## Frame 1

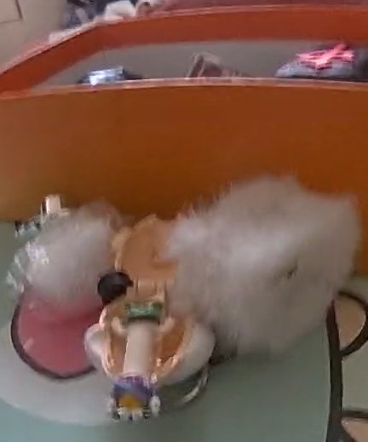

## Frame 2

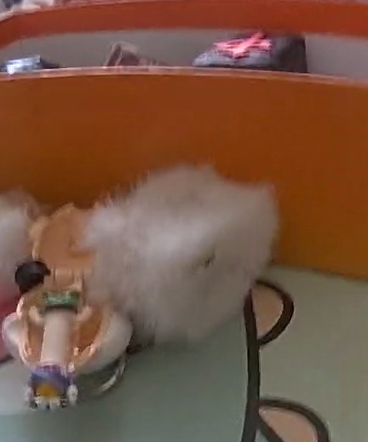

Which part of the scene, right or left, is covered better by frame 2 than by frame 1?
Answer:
Right
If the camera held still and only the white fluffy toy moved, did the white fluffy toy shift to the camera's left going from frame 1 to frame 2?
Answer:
Yes
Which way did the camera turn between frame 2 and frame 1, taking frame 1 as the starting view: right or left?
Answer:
Right
